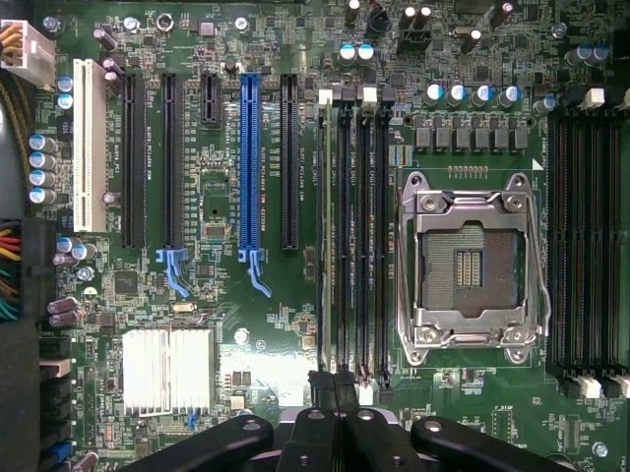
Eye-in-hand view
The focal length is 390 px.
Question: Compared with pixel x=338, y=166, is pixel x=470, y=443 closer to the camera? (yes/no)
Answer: Yes.

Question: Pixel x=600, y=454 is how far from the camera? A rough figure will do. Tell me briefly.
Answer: The distance between the lens and pixel x=600, y=454 is 21 cm.

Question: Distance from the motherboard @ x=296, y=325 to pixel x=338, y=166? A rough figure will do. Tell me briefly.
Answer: The distance from pixel x=338, y=166 to the motherboard @ x=296, y=325 is 9 cm.

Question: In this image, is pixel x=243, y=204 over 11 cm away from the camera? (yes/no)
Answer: Yes.

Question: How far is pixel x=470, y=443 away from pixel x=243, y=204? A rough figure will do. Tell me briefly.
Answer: Pixel x=243, y=204 lies at a distance from pixel x=470, y=443 of about 15 cm.

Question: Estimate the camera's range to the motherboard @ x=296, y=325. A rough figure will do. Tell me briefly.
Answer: In camera coordinates, the motherboard @ x=296, y=325 has a depth of 21 cm.

